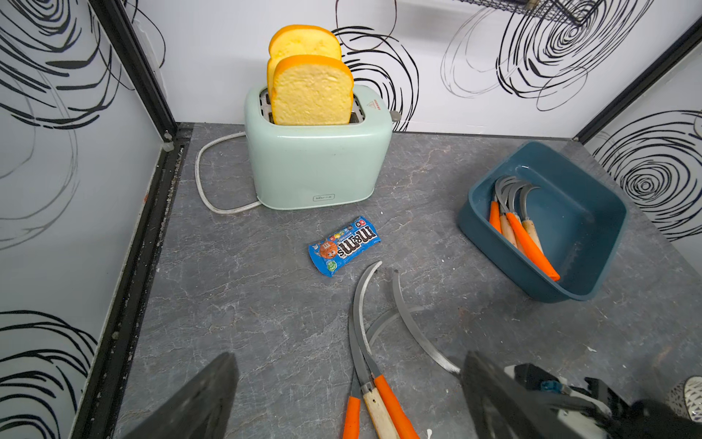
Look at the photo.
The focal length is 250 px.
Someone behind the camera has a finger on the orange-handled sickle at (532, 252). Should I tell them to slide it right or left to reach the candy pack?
left

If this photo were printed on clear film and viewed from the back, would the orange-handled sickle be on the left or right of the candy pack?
left

